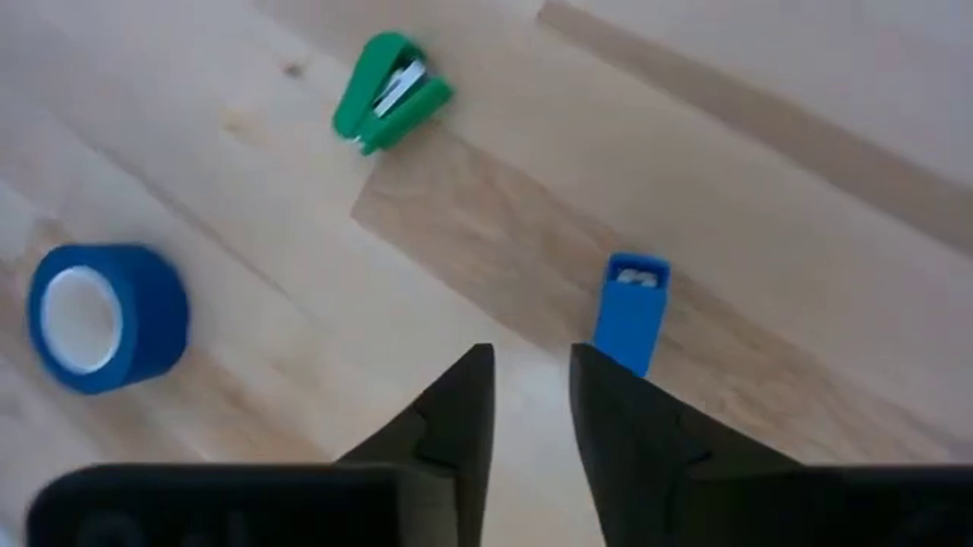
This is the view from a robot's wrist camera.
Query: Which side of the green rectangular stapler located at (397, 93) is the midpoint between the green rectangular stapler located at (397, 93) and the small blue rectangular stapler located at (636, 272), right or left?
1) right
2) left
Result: 1
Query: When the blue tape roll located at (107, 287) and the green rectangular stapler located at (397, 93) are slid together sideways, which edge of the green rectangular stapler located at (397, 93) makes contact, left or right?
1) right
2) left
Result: 2
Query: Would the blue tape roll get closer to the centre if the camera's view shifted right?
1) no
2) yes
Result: 1
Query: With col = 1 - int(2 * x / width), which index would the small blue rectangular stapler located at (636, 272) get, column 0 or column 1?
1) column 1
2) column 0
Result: 2
